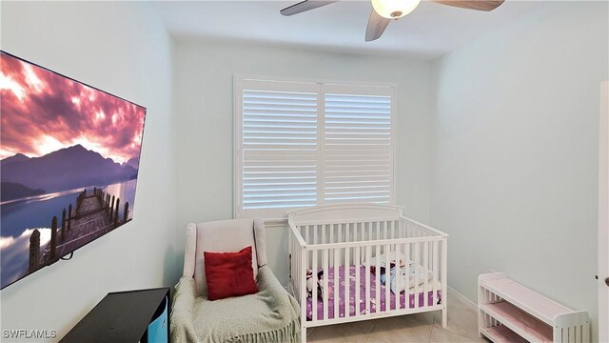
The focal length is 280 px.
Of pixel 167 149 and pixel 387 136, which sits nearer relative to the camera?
pixel 167 149

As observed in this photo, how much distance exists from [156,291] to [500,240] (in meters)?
2.60

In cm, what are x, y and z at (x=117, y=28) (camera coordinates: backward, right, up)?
(-142, -96, 74)

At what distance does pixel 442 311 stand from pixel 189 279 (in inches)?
83.6

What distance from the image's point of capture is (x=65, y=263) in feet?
3.42

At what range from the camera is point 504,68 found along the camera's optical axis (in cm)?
229

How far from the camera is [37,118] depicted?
77 cm

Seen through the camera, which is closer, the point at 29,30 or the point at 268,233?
the point at 29,30

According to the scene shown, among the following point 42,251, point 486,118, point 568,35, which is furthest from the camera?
point 486,118

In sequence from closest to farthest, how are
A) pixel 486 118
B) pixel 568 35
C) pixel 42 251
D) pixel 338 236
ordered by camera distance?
pixel 42 251 < pixel 568 35 < pixel 486 118 < pixel 338 236

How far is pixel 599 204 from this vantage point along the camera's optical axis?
153cm

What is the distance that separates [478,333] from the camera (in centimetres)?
222

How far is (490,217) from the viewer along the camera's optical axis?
243 cm

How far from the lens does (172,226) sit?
8.45 ft

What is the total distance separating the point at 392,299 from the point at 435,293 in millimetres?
375

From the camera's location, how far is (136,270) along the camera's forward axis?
1.69 meters

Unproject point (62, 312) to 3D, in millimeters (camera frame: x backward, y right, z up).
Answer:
(-1034, -909, -531)

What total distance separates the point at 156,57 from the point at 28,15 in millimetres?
1256

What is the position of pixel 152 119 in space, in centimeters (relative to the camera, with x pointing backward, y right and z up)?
(-195, -107, 37)

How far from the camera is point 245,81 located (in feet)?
9.08

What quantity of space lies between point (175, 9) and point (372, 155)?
2265 millimetres

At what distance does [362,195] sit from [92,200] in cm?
251
